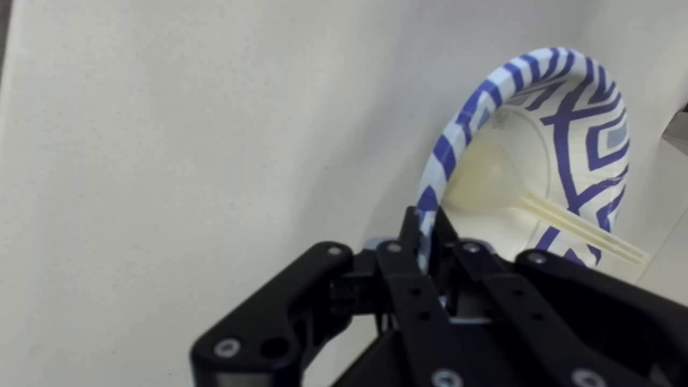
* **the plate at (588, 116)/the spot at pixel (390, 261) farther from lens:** The plate at (588, 116).
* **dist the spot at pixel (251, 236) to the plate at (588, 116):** 17.3cm.
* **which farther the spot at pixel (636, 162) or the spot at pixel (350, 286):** The spot at pixel (636, 162).
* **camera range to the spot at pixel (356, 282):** 11.5cm.
